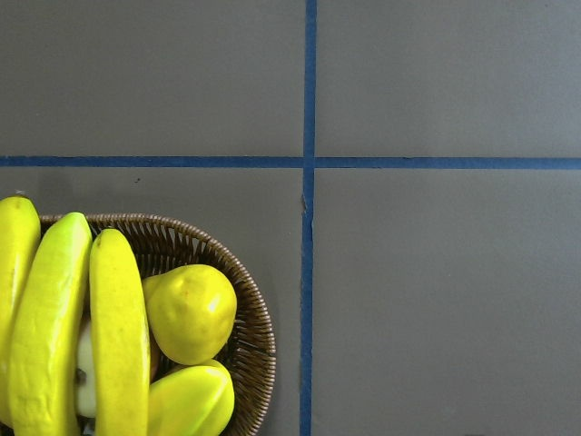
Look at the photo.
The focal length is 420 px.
<question>How broad is the stubby yellow pear-shaped fruit (inches)?</question>
<answer>~2.6 inches.</answer>
<question>I'd like the distance from the camera to the stubby yellow pear-shaped fruit. Give it in inches.</question>
<answer>~11.9 inches.</answer>
